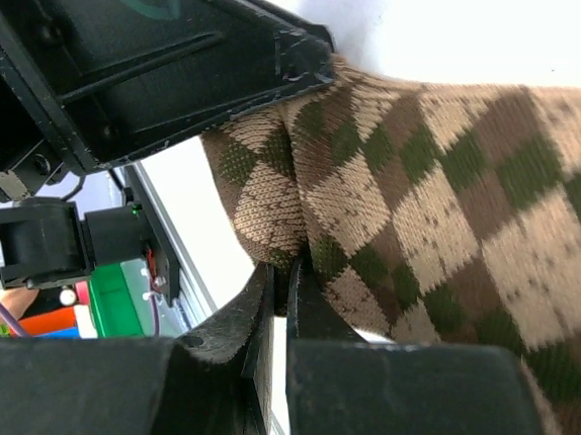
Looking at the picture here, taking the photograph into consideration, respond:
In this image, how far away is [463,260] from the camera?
0.098 metres

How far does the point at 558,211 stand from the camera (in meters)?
0.077

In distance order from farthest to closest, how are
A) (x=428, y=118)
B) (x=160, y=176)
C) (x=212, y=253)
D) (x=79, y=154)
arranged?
(x=160, y=176) > (x=212, y=253) > (x=79, y=154) > (x=428, y=118)

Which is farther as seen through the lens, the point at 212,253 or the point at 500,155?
the point at 212,253

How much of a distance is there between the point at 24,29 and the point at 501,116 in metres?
0.120

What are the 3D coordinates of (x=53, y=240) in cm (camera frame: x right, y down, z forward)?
(-22.8, 2.2, 38.5)

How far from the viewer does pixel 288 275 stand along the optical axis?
12.5 centimetres

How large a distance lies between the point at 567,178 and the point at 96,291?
785 millimetres

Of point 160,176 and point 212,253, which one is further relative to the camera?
point 160,176

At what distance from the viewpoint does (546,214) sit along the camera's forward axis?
79 mm

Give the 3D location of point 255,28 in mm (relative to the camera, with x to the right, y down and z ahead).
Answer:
(-10, -56, 117)

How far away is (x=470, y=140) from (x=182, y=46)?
0.085 metres

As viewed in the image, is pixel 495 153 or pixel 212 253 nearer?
pixel 495 153

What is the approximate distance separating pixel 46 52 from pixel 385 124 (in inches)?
3.79

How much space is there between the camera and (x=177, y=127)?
0.128 metres

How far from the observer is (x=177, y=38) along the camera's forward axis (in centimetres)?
11.7

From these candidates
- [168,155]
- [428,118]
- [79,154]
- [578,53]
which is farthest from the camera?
[168,155]

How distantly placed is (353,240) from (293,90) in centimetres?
5.2

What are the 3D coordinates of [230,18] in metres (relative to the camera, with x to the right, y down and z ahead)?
(-0.017, -0.058, 0.115)

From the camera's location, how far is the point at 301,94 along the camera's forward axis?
13.3 centimetres

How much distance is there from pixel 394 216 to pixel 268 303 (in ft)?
0.148

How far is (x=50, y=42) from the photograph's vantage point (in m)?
0.112

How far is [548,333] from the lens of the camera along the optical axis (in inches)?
3.25
